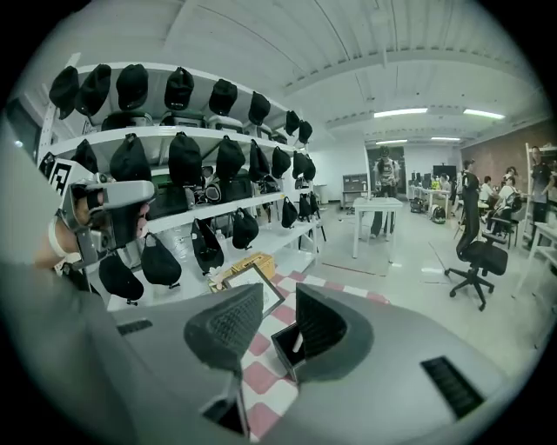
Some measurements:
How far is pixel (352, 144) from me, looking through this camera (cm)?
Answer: 367.5 centimetres, roughly.
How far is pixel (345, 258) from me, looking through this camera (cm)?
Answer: 169.5 centimetres, roughly.
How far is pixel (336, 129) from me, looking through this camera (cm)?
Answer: 330.1 centimetres, roughly.
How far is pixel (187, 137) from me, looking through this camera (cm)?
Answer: 42.7 centimetres, roughly.
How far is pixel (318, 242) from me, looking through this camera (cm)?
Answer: 236.9 centimetres, roughly.
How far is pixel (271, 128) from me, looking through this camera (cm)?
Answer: 143.9 centimetres, roughly.
